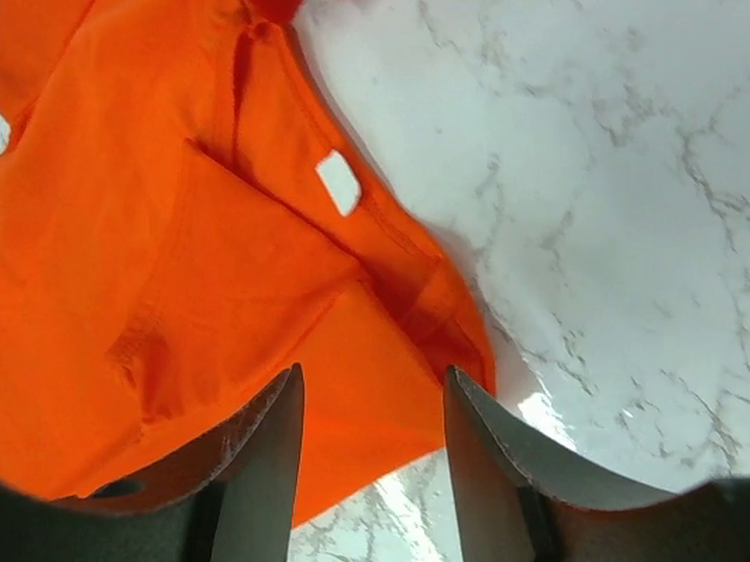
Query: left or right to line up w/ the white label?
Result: left
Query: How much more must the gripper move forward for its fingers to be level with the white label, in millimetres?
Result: 113mm
